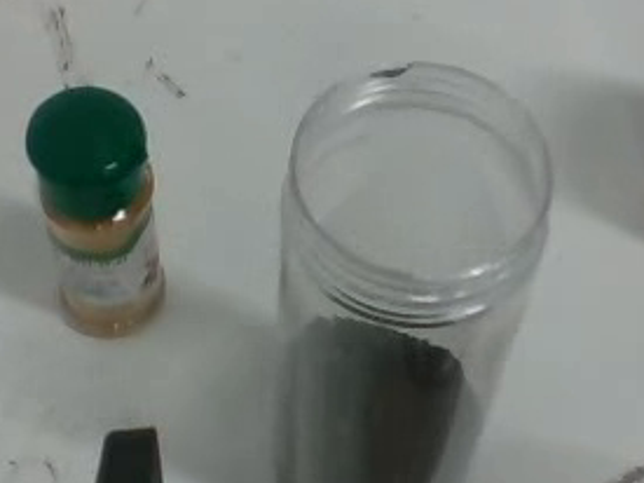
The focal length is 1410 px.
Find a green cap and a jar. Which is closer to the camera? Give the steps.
Green cap: pixel (85, 134), depth ≈ 42.5 cm
Jar: pixel (418, 181), depth ≈ 33.6 cm
Compare the depths: 33.6 < 42.5
Closer to the camera: jar
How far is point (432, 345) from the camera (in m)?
0.337
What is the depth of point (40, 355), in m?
0.500
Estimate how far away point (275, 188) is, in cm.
53.6
